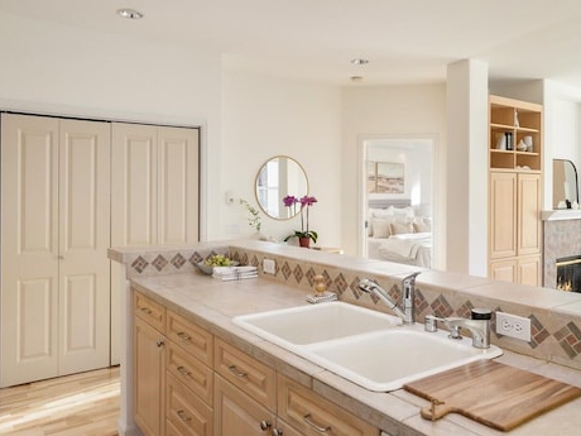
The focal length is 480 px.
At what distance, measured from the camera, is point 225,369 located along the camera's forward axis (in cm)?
169

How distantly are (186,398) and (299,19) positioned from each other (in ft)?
8.80

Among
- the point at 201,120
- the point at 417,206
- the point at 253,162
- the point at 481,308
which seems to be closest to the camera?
the point at 481,308

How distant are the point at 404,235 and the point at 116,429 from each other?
530 cm

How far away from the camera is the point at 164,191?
410 centimetres

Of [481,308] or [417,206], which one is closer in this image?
[481,308]

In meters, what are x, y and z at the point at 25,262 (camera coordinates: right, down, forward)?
(-1.92, 0.32, 3.55)

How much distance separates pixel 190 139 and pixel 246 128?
1.09 metres

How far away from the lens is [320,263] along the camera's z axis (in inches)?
90.2

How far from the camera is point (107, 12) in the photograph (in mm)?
3340

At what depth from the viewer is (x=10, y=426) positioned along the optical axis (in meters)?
2.93

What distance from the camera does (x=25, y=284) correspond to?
11.7 feet

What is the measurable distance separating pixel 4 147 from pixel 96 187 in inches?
26.3

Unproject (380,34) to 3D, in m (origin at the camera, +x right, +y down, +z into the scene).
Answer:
(0.72, -1.46, 3.75)

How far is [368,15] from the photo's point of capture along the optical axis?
11.0 feet

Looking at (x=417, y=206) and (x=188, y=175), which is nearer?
(x=188, y=175)

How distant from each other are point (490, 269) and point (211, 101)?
3.16m

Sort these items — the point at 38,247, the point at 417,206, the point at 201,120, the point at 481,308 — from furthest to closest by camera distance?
1. the point at 417,206
2. the point at 201,120
3. the point at 38,247
4. the point at 481,308

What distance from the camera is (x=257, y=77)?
5.24 metres

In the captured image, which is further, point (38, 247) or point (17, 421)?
point (38, 247)

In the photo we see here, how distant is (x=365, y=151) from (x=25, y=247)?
3.79m

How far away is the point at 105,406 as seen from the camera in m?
3.18

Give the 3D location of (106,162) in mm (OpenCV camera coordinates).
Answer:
(-1450, -441, 3820)
